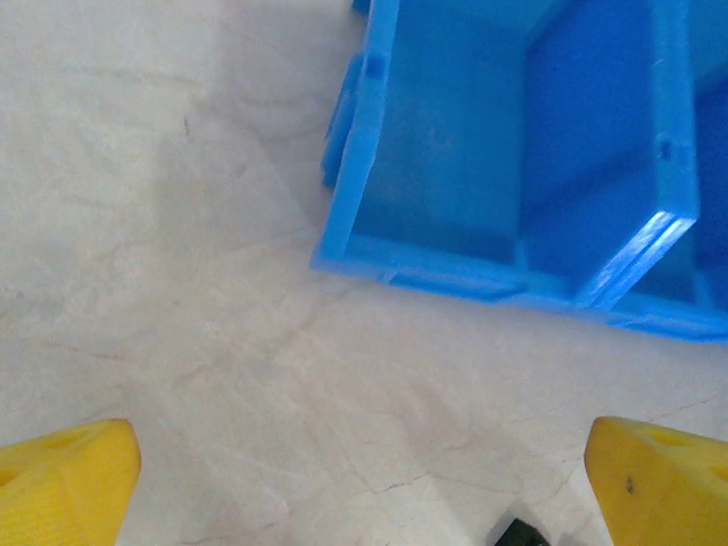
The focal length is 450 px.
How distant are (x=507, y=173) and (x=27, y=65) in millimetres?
306

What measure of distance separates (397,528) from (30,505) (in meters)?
0.227

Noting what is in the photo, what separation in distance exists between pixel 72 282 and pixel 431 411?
0.215 meters

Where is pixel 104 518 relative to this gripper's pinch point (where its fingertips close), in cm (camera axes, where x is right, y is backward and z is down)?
(-4.8, 1.0, 1.0)

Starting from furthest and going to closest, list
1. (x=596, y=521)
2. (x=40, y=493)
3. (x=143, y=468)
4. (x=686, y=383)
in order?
(x=686, y=383) > (x=596, y=521) > (x=143, y=468) > (x=40, y=493)

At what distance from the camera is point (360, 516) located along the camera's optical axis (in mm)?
247

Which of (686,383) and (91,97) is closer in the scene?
(91,97)

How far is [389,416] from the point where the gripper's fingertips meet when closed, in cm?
17.8

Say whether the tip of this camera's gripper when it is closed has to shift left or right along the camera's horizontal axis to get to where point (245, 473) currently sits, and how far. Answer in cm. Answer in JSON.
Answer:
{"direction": "left", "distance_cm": 6.1}

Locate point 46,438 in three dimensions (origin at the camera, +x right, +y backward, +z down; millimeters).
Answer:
(-57, -80, 30)

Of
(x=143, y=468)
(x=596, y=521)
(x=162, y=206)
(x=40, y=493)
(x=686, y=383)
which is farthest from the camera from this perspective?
(x=686, y=383)

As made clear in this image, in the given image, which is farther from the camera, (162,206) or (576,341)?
(576,341)

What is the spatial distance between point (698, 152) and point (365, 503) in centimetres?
37.2

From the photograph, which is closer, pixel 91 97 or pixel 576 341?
pixel 91 97

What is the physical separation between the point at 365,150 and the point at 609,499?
14.0cm

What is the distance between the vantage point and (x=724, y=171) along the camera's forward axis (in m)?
0.341

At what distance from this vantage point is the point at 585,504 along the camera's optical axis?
280mm

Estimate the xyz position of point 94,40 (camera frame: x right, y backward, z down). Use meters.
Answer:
(-0.159, -0.267, -0.142)

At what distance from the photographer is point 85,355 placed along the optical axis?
231 mm

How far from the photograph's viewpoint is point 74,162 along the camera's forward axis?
25.0cm

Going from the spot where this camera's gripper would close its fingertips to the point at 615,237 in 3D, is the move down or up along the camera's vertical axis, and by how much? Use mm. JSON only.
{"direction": "up", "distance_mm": 54}

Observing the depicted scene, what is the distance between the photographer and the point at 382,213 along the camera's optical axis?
28.4 centimetres

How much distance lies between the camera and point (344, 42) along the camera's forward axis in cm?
30.8

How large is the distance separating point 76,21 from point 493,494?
14.98 inches

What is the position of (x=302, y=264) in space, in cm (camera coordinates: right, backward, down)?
(-3.3, -26.9, -0.6)

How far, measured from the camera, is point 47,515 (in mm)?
68

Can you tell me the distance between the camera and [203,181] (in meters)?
0.265
